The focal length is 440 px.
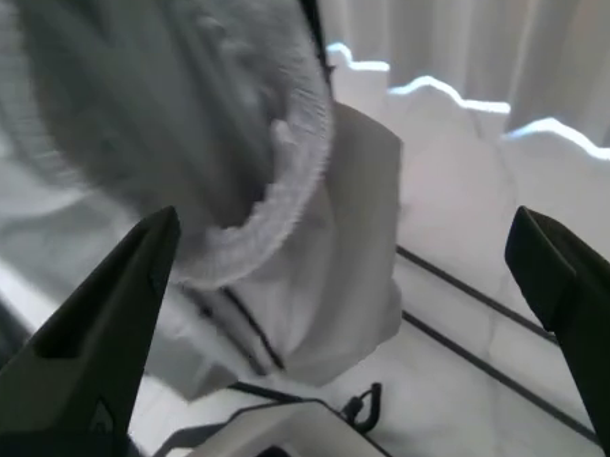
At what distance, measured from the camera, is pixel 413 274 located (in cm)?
112.9

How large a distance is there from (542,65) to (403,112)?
0.430m

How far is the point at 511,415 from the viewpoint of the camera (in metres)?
0.917

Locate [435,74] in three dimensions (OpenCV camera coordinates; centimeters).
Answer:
(42.5, -50.5, 143.1)

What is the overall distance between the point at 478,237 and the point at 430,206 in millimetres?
156

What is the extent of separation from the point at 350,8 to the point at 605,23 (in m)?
0.747

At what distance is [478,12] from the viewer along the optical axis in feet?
3.768

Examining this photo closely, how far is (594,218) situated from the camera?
1.114 meters

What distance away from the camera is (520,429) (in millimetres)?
901

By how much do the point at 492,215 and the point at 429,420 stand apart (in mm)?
560

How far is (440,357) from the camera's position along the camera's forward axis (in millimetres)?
1010

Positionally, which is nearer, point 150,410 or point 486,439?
point 486,439

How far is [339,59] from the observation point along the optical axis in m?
1.609

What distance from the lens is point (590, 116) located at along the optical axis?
1.161 meters

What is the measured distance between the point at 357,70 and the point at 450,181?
1.920 ft

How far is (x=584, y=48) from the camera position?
1045 millimetres

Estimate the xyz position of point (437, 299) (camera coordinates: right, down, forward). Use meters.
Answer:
(0.329, 0.177, 1.082)

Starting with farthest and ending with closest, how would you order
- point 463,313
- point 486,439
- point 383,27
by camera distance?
point 383,27 > point 463,313 > point 486,439

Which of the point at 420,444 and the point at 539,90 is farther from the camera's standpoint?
the point at 539,90

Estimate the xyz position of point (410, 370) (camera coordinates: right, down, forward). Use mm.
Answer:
(244, 329, 1008)

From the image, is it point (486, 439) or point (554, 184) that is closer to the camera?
point (486, 439)

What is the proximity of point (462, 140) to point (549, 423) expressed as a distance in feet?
2.627

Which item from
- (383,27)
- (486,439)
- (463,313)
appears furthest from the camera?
(383,27)
